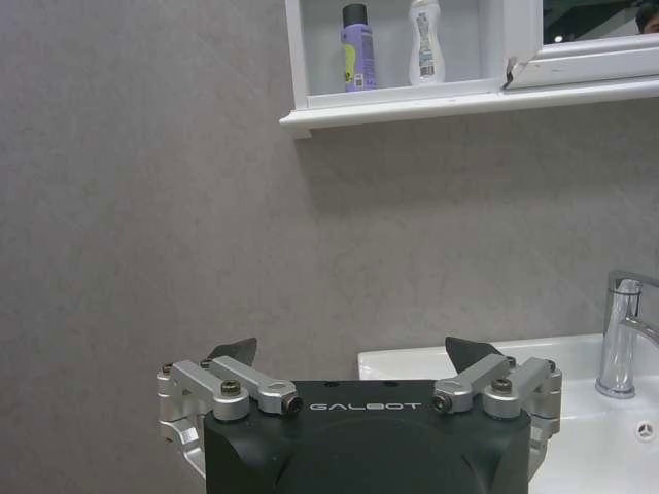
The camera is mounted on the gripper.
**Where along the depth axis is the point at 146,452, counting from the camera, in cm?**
Roughly 74.8cm from the viewpoint.

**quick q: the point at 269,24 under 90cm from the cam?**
yes

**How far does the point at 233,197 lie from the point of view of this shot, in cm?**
The camera is 66.8cm from the point at 233,197.

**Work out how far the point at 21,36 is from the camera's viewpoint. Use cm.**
It's 64.5cm away.

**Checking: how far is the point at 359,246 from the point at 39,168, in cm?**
About 55.4cm, straight-line.

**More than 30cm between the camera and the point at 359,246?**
yes

